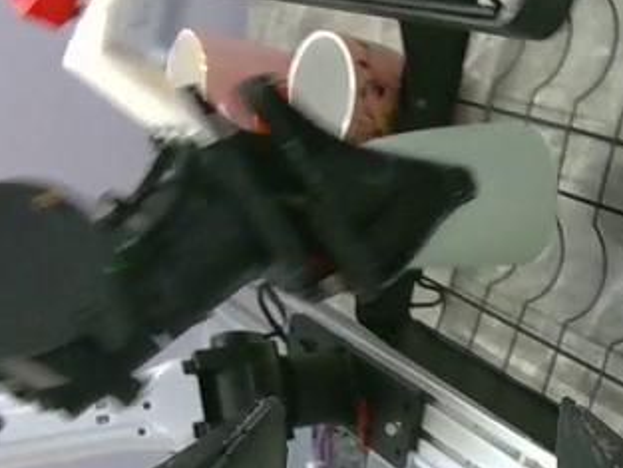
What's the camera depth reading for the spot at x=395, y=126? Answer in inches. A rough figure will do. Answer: approx. 21 inches
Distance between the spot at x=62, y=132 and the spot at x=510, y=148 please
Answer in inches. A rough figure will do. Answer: approx. 21 inches
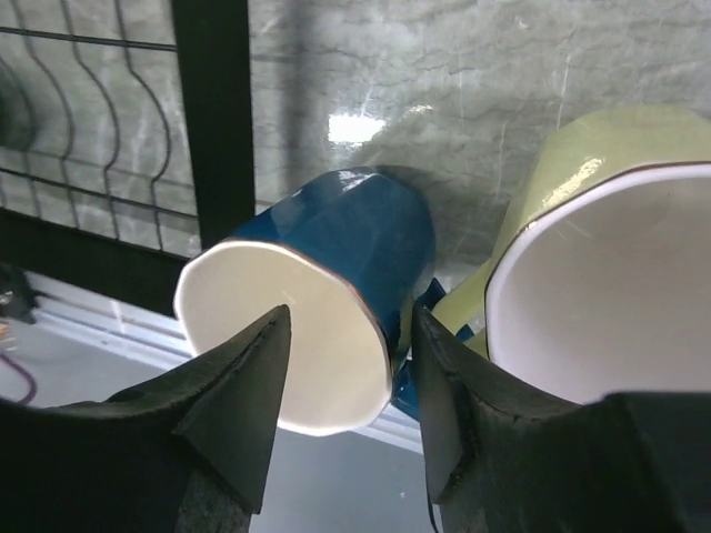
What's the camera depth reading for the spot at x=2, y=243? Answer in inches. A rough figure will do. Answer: approx. 11 inches
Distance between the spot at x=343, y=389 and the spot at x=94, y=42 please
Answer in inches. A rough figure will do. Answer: approx. 10 inches
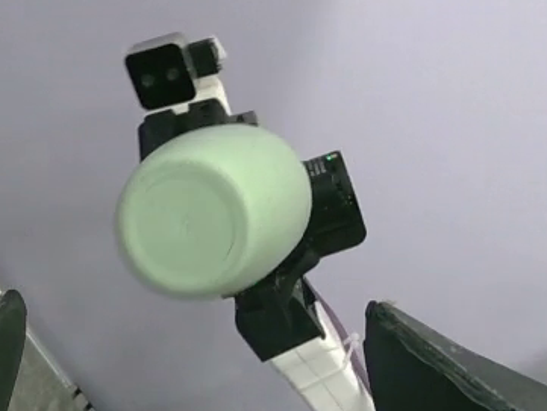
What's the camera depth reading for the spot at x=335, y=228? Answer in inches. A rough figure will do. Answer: approx. 17 inches
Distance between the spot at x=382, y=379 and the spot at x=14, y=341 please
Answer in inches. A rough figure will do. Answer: approx. 3 inches
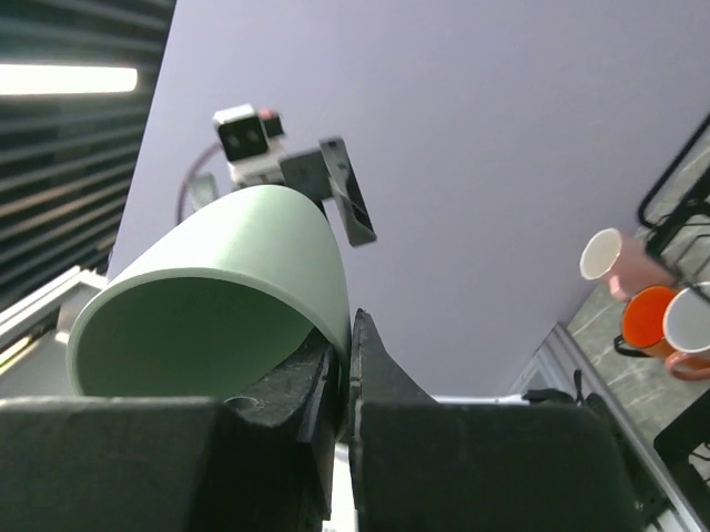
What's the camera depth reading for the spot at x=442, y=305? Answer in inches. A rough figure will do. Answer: approx. 34 inches
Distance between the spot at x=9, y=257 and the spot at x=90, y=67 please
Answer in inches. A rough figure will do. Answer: approx. 44 inches
